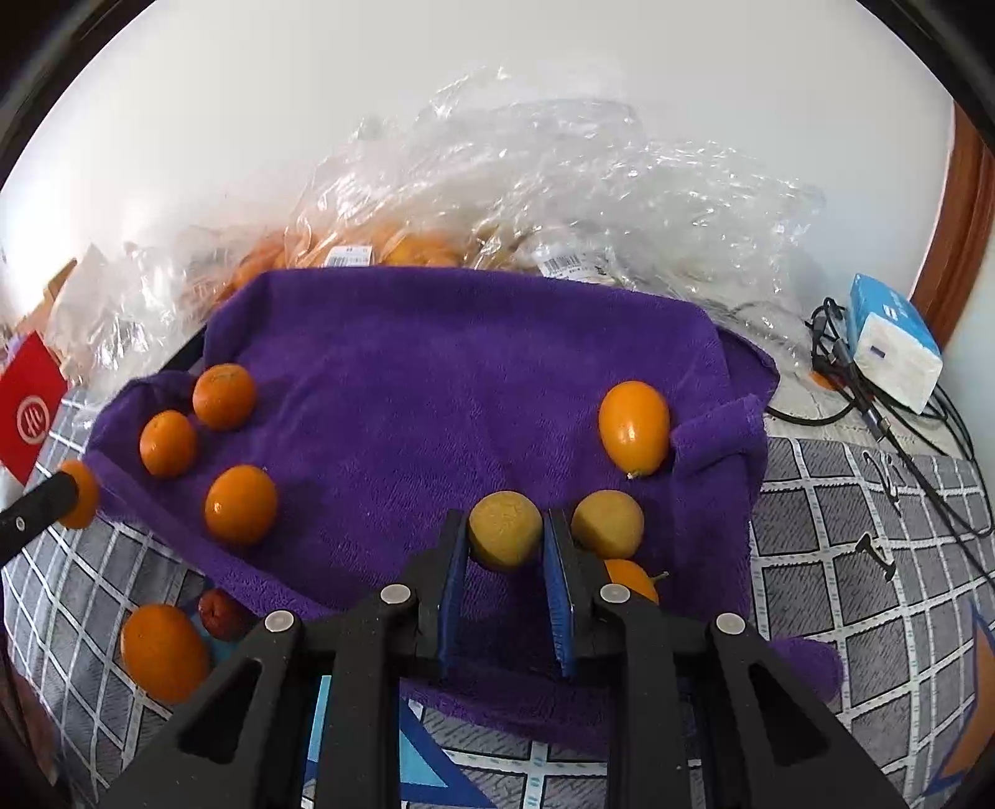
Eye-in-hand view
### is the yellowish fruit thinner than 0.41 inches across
No.

